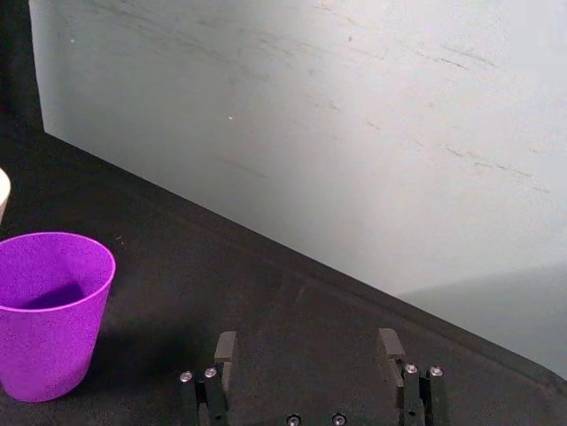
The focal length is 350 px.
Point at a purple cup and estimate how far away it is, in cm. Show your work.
Pixel: (56, 274)
Edge pixels: (57, 232), (57, 397)
Apparent size = 397 - 232 = 165 px
True size: about 10.2 cm
Depth = focal length * true size / apparent size = 350 * 10.2 / 165 = 21.6 cm
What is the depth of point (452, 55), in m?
0.557
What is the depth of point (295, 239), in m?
0.772
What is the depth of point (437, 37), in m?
0.555
